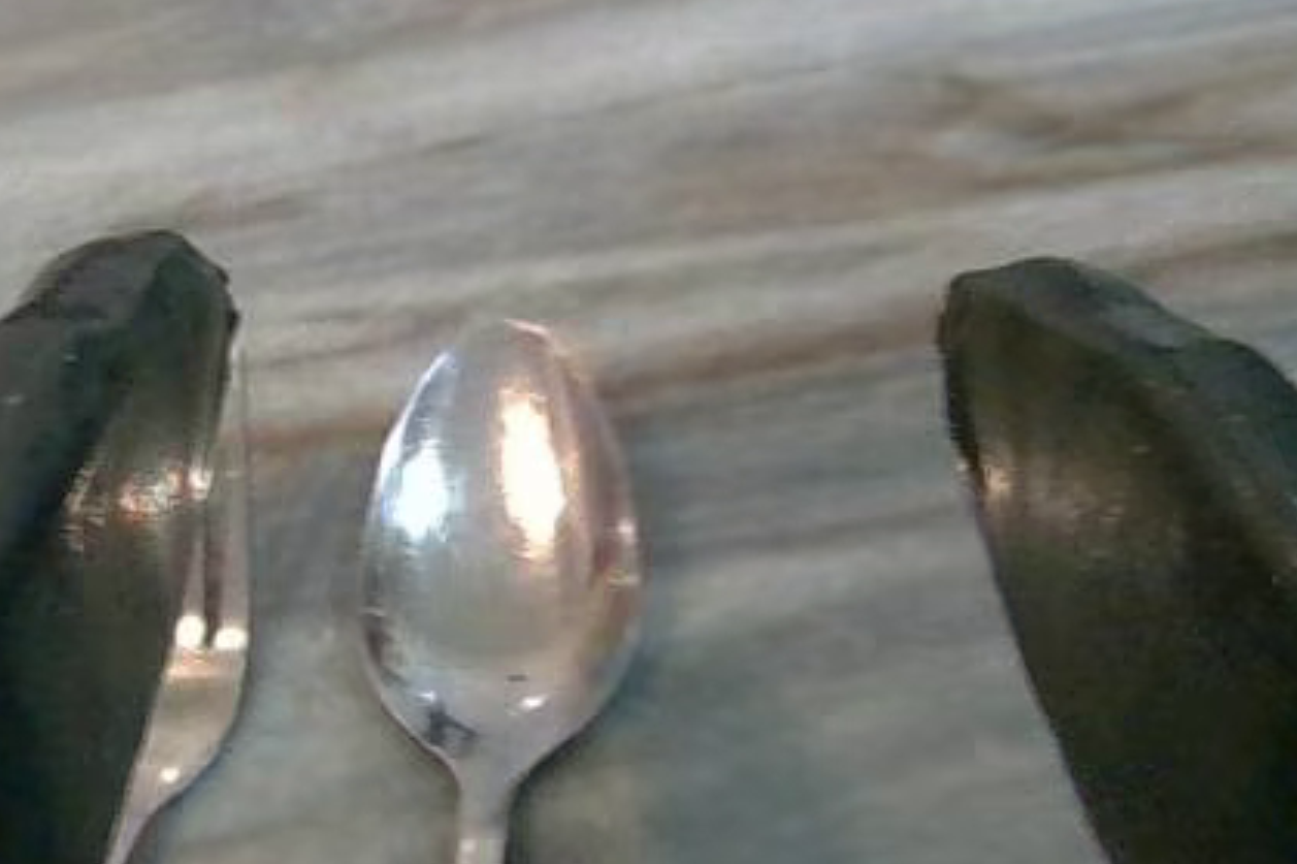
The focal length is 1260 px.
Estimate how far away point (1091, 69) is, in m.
0.27
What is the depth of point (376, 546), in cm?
17.7
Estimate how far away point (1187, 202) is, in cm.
22.9
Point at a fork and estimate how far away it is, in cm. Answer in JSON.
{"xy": [202, 685], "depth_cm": 17.5}
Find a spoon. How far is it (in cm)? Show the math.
Position in the image: (503, 571)
Edges: (363, 642), (633, 642)
Size in pixels = 633 - 363 = 270 px
True size ≈ 3.6 cm
Distance from the camera = focal length · true size / size in pixels = 1260 · 3.6 / 270 = 16.8 cm
